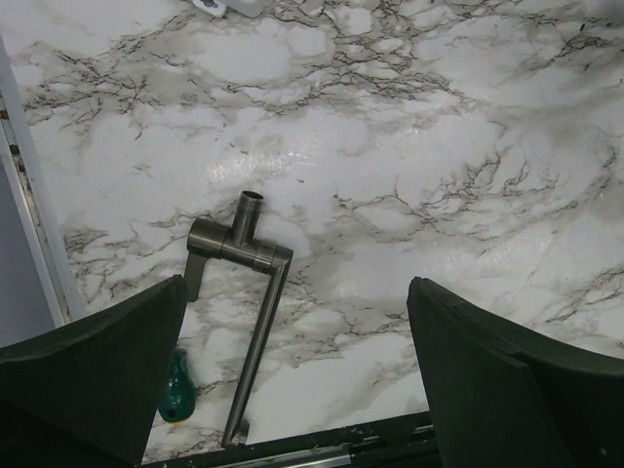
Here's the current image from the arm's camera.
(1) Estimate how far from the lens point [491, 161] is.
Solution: about 33.3 centimeters
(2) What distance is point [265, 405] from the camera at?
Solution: about 36.4 centimeters
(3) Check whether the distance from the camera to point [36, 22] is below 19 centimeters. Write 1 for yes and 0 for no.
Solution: 0
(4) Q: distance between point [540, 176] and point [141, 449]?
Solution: about 35.7 centimeters
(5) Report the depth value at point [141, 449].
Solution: about 11.1 centimeters
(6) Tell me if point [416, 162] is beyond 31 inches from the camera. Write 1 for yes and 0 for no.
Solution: 0
